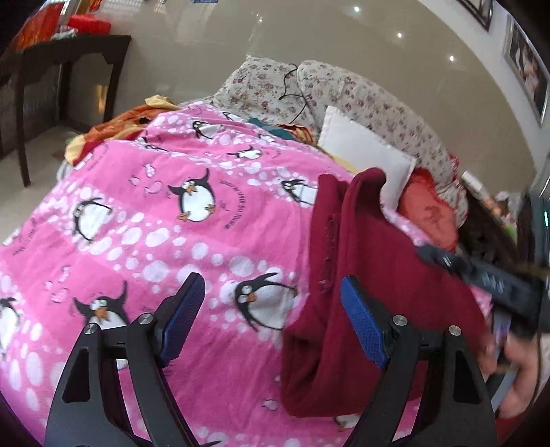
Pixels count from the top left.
**Okay, pixel <282, 308> versus pixel <213, 81>: which one's closer to the camera? Reply in plain English.**
Pixel <282, 308>, by the look of it.

**Which of pixel <168, 224> and pixel <192, 167> is at the front, depth-wise? Reply in plain English.**
It's pixel <168, 224>.

**Can you tell me whether pixel <97, 213> or pixel <168, 74> is closer to the camera? Reply in plain English.**
Pixel <97, 213> is closer.

**I'm wondering how far pixel <168, 74> is from pixel <192, 167>. In centimeters, please. Reply in plain English.**
Roughly 120.8 cm in a straight line.

**At what distance from the camera does pixel <233, 270> appear in centimeters? Reply in plain English.**
Roughly 16.2 cm from the viewpoint.

**Any idea how far pixel <97, 213> is from pixel <282, 308> in centimeters? Reply in plain English.**
19.7 cm or so.

